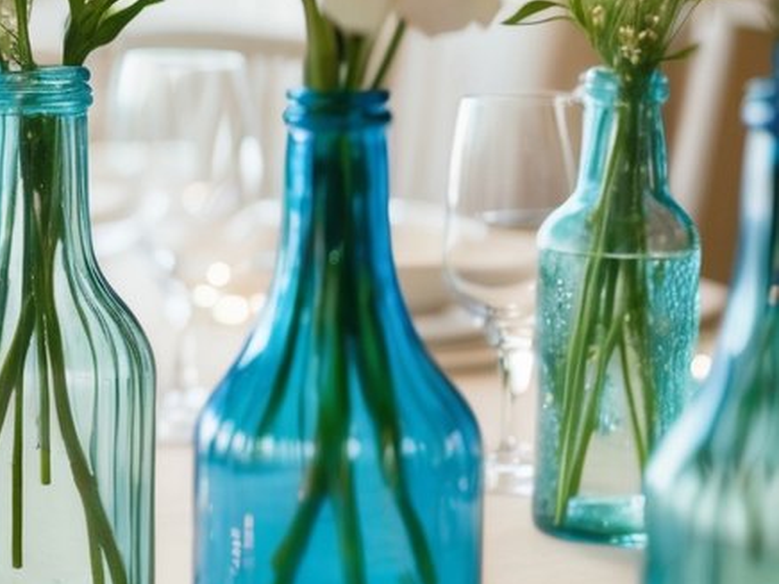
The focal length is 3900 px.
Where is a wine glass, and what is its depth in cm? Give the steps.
Position in the image: (506, 238)
Edge pixels: (502, 490), (510, 95)
Span in the image = sqrt((510 - 502)**2 + (490 - 95)**2) = 395 px
Real span ~ 15.9 cm
Depth = focal length * real span / span in the image = 3900 * 15.9 / 395 = 157.0 cm
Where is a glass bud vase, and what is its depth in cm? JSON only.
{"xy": [336, 495], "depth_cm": 120.5}
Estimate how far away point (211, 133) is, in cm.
189.0
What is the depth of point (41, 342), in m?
1.342
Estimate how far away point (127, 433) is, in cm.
134.7
